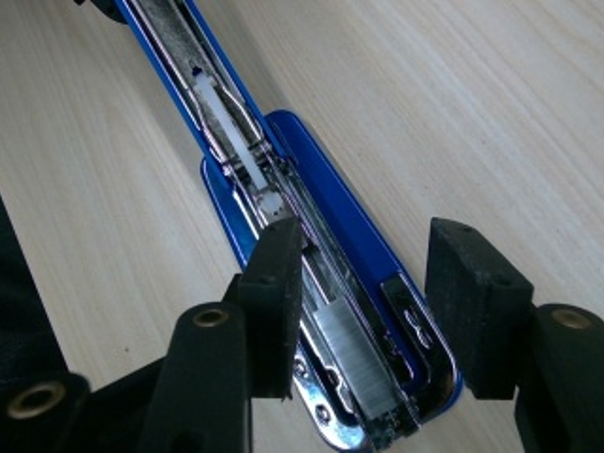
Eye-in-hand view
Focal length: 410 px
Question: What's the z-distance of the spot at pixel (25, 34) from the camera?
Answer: In camera coordinates, the spot at pixel (25, 34) has a depth of 23 centimetres.

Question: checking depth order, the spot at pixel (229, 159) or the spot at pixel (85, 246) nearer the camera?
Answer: Comparing how far the spot at pixel (229, 159) and the spot at pixel (85, 246) are from the camera, the nearer is the spot at pixel (229, 159).

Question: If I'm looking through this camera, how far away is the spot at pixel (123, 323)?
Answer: The camera sees the spot at pixel (123, 323) at a depth of 18 centimetres.

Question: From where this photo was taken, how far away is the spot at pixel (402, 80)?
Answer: Relative to the camera, the spot at pixel (402, 80) sits at a depth of 18 centimetres.

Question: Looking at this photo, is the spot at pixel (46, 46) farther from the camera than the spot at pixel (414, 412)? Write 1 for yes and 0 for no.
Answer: 1

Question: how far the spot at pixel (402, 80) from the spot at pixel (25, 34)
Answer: A straight line from the spot at pixel (402, 80) to the spot at pixel (25, 34) would be 20 centimetres long.

